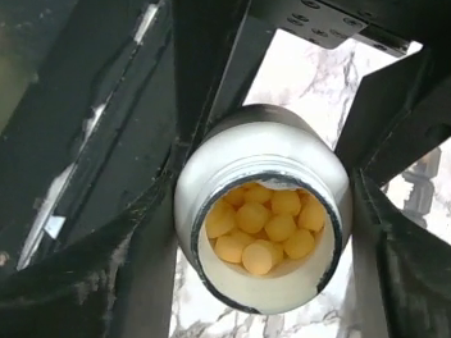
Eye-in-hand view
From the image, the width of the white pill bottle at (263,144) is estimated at 45 millimeters.
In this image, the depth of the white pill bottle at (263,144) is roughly 126 millimeters.
